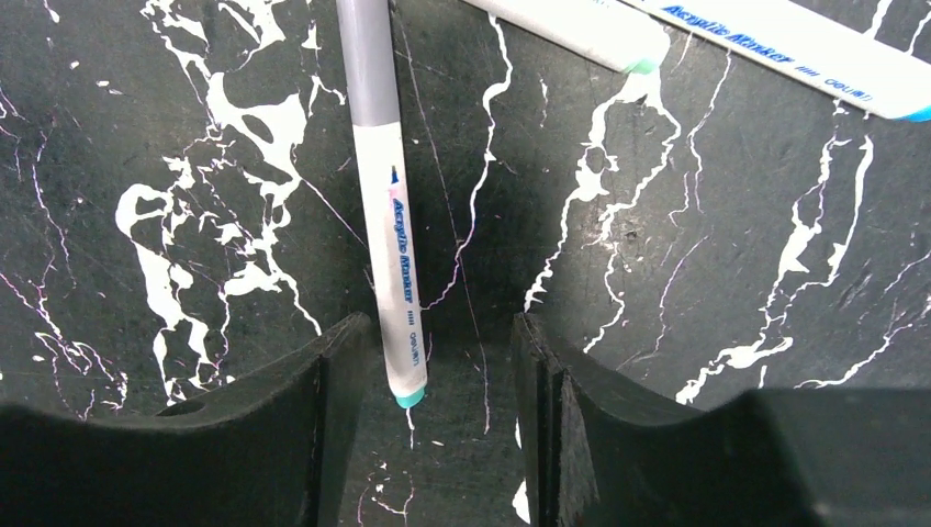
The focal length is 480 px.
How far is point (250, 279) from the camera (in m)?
0.154
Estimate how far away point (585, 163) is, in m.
0.131
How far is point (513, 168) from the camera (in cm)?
13.3
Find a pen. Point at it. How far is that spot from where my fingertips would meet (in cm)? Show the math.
Where the fingertips would meet: at (439, 323), depth: about 14.9 cm
Pen: at (367, 46), depth: about 11.5 cm
Forward = object depth - fingertip depth = 11.5 - 14.9 = -3.4 cm
Right of the fingertips: about -1.6 cm
Down from the fingertips: about -7.1 cm
Total distance = sqrt(forward^2 + right^2 + down^2) = sqrt((-3.4)^2 + (-1.6)^2 + (-7.1)^2) = 8.0 cm
